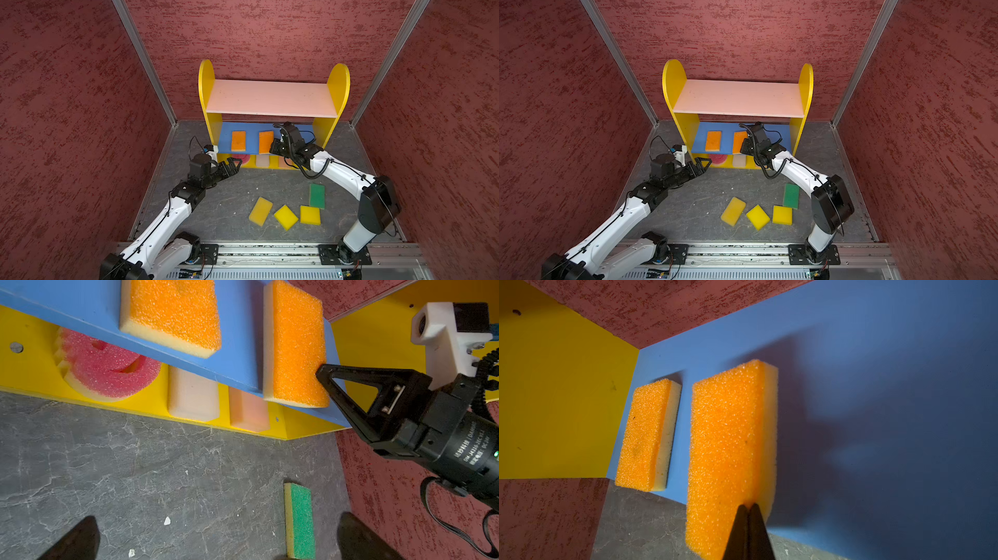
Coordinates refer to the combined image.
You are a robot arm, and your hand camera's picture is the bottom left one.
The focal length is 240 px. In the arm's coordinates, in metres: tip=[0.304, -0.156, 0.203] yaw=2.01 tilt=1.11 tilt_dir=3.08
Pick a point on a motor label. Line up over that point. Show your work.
Motor label: at (471, 450)
Spot straight below the gripper: (67, 520)
Error right in the image ≈ 0.190 m
Error up in the image ≈ 0.043 m
Image right, in the arm's axes = (cos(yaw), sin(yaw)) = (cos(2.01), sin(2.01)) = (-0.425, 0.905)
Image up, in the arm's axes = (-sin(yaw), cos(yaw)) = (-0.905, -0.425)
Move = error right · image right + error up · image up = 0.190 · (-0.425, 0.905) + 0.043 · (-0.905, -0.425) = (-0.120, 0.154) m
Target = tip + move = (0.304, -0.156) + (-0.120, 0.154) = (0.184, -0.002) m
Distance to move = √((-0.120)² + 0.154²) = 0.195 m
Lined up before the move (within 0.02 m)? 0.195 ≥ 0.02, so no
